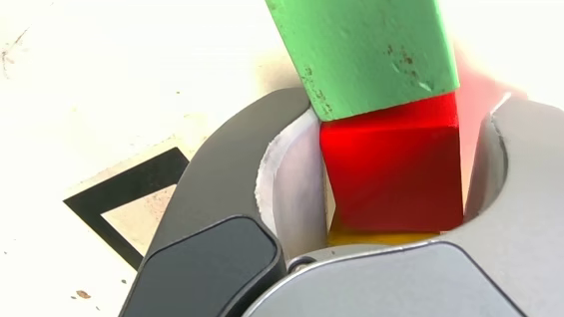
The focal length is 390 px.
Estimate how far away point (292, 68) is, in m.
0.151
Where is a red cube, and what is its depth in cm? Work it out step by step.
Position in the image: (391, 159)
Edges: (333, 188), (459, 159)
Apparent size = sqrt((459 - 333)^2 + (188 - 159)^2) = 129 px
Real size ≈ 3.7 cm
Distance = focal length * real size / apparent size = 390 * 3.7 / 129 = 11.2 cm
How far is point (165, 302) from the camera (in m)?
0.062
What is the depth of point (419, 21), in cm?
8.8
